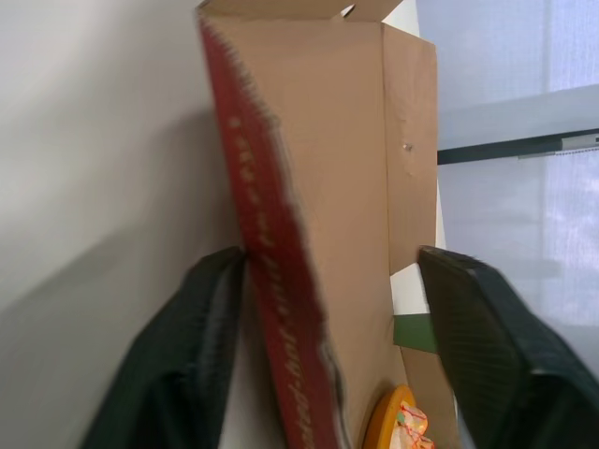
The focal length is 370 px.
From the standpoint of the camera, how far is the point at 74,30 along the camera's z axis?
3.42 inches

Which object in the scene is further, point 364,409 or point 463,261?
point 364,409

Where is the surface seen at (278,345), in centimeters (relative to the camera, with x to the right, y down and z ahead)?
(-0.6, 3.3, 10.1)

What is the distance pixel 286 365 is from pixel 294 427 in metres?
0.026

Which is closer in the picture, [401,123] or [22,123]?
[22,123]

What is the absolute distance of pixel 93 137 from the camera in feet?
0.290

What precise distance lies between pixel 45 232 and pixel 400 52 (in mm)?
275

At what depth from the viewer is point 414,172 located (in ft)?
1.007

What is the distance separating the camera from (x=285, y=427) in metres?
0.116

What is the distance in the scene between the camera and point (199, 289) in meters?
0.074

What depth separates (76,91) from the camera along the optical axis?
86mm

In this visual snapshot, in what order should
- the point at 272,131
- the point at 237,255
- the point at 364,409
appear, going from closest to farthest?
the point at 272,131, the point at 237,255, the point at 364,409

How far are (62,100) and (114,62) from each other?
0.061 feet

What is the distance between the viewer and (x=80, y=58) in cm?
8.7

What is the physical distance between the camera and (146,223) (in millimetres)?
98

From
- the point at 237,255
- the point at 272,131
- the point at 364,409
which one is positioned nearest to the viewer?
the point at 272,131

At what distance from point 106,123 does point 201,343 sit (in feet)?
0.205

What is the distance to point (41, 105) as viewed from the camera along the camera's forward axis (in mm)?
80

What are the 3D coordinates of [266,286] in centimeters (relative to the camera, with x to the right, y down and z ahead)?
(-0.9, 1.6, 9.6)

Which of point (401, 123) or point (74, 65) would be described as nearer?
point (74, 65)

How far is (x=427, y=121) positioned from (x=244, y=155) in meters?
0.279

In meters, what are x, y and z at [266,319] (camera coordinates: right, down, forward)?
(-0.009, 0.026, 0.101)
